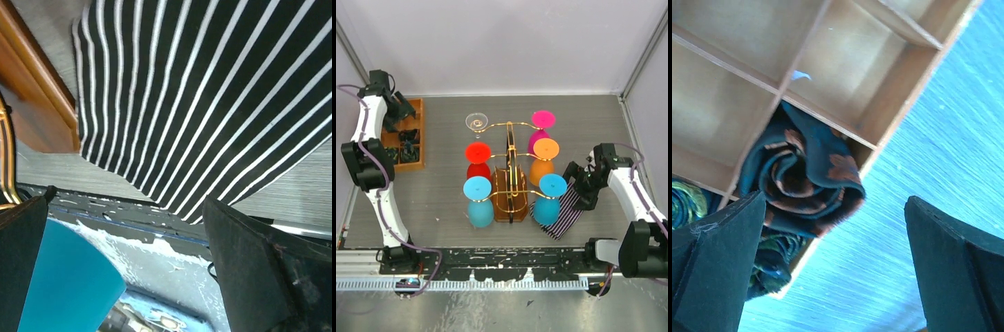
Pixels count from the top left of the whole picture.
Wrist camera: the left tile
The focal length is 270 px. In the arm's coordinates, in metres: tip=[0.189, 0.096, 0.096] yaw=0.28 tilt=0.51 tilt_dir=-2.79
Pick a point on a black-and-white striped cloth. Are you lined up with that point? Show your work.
Black-and-white striped cloth: at (221, 82)
Going straight down, the gripper lands at: (166, 134)
Gap right in the image ≈ 0.024 m
Gap up in the image ≈ 0.051 m
Image right, in the arm's axes = (cos(yaw), sin(yaw)) = (cos(0.28), sin(0.28)) = (0.961, 0.276)
Image up, in the arm's axes = (-sin(yaw), cos(yaw)) = (-0.276, 0.961)
Move = gap right · image right + gap up · image up = 0.024 · (0.961, 0.276) + 0.051 · (-0.276, 0.961) = (0.009, 0.056) m
Goal = tip + move = (0.189, 0.096) + (0.009, 0.056) = (0.198, 0.152) m
Length of the move = √(0.009² + 0.056²) = 0.057 m
Lined up (within 0.02 m)? 0.057 ≥ 0.02, so no
